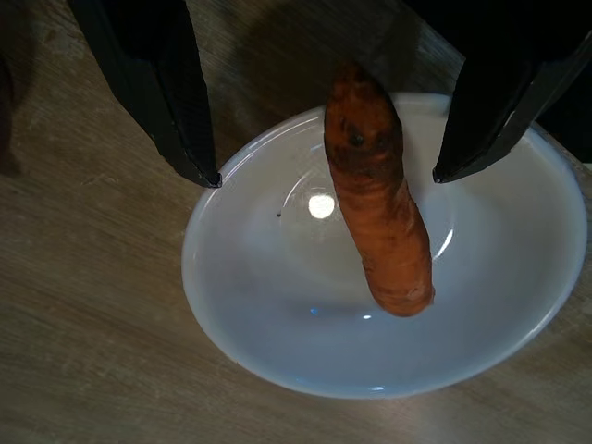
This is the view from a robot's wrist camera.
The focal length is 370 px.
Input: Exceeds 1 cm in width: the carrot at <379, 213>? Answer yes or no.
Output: yes
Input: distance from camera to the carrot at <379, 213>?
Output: 12 cm from the camera.
